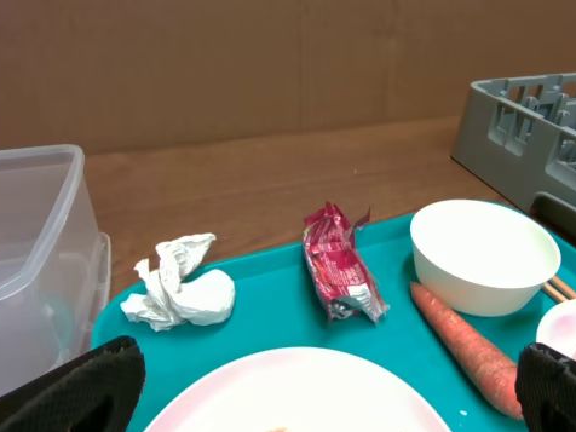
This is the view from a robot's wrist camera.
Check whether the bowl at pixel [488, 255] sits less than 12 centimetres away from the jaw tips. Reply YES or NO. NO.
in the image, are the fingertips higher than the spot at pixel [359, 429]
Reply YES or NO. YES.
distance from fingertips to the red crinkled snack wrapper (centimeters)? 22.9 centimetres.
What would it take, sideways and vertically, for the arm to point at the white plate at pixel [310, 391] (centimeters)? Left 1.3 centimetres, down 13.7 centimetres.
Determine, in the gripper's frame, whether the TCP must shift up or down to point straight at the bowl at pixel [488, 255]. Down.
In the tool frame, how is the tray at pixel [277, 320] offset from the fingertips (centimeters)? Left 4.2 centimetres, down 13.7 centimetres, forward 17.3 centimetres.
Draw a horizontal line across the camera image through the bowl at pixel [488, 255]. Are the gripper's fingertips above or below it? Below.
